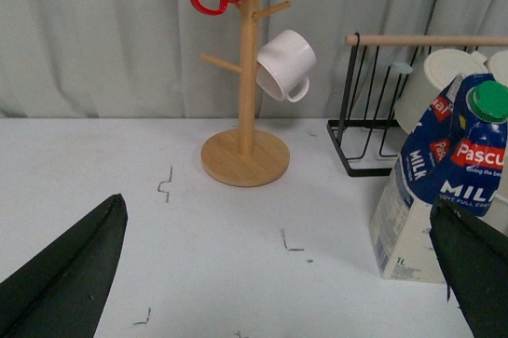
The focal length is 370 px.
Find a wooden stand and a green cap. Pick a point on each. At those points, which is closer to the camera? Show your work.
Wooden stand: pixel (244, 156), depth ≈ 52.2 cm
Green cap: pixel (493, 102), depth ≈ 26.9 cm
Compare the depths: 26.9 < 52.2
Closer: green cap
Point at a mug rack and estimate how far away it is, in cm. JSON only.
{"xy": [364, 47], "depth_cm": 50.7}
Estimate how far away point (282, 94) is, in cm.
47.4
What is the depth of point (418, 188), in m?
0.308
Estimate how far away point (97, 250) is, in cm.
8.2
